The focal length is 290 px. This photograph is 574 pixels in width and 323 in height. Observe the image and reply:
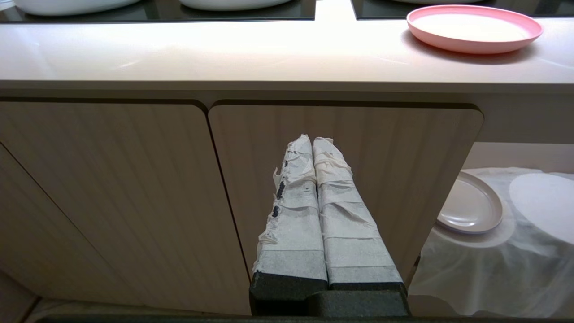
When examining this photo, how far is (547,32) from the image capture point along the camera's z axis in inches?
19.94

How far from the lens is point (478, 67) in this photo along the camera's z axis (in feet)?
1.344

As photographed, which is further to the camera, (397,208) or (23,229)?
(23,229)

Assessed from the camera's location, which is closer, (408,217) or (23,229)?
(408,217)

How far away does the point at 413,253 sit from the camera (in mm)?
653

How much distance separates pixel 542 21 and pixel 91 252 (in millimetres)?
1178

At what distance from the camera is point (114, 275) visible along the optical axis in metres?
0.893

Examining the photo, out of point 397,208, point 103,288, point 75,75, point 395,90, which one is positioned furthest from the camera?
point 103,288

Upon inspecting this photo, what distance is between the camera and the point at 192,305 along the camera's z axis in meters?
1.005

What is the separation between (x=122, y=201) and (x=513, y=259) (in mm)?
891

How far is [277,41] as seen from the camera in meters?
0.508

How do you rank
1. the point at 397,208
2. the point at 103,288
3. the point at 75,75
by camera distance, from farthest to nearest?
the point at 103,288 > the point at 397,208 > the point at 75,75

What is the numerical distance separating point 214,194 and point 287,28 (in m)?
0.349

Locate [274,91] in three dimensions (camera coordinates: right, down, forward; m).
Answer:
(-0.017, -0.104, 0.414)

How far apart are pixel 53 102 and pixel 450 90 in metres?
0.598

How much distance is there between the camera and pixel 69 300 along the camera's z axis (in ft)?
3.727

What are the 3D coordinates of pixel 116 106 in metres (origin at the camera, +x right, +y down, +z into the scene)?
(-0.265, -0.092, 0.451)

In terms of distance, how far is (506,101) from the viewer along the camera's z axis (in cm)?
38.7

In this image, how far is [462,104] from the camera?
1.305 ft

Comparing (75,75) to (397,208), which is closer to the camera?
(75,75)

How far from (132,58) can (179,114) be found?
0.137m

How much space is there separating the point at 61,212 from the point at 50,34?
0.392 meters

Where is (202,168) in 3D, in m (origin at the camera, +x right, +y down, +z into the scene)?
(-0.151, 0.005, 0.524)
